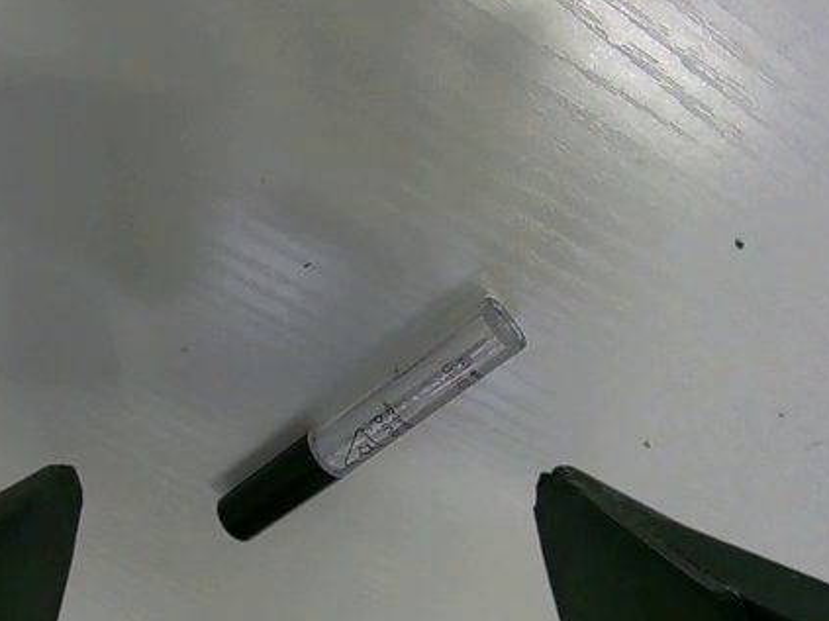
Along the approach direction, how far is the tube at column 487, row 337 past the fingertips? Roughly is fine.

35 millimeters

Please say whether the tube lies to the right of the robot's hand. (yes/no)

yes

